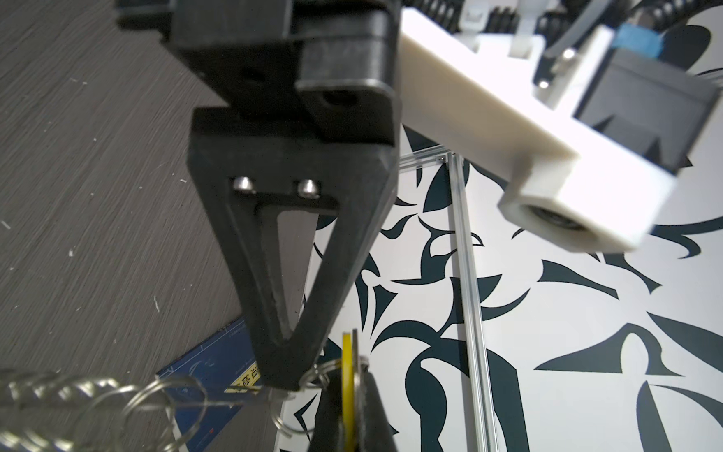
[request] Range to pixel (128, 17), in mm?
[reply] 61 mm
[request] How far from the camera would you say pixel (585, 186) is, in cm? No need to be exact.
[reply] 8 cm
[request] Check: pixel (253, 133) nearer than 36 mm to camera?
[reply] no
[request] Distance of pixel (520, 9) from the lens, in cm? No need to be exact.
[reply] 9 cm
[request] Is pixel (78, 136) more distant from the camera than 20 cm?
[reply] yes
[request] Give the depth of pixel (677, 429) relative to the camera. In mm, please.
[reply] 389 mm
